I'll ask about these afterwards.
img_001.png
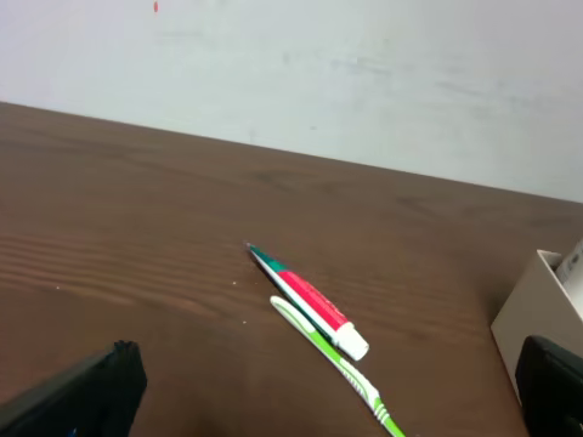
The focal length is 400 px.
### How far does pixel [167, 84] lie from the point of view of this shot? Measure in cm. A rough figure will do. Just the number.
58

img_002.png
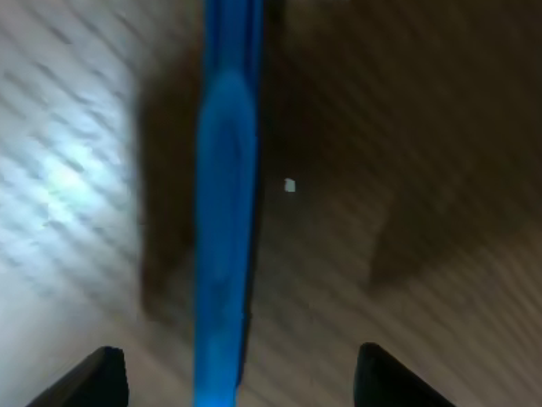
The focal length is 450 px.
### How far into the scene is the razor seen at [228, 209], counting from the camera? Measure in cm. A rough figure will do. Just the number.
9

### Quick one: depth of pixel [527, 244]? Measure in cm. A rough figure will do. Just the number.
11

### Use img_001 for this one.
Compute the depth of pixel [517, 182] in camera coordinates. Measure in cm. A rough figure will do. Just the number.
62

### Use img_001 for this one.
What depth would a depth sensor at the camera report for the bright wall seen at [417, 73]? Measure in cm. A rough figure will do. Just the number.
55

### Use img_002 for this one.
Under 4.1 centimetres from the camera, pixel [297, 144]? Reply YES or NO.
NO

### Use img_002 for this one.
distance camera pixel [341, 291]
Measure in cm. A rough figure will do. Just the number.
11

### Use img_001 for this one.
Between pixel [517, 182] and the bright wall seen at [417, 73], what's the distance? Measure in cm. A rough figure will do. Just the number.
26

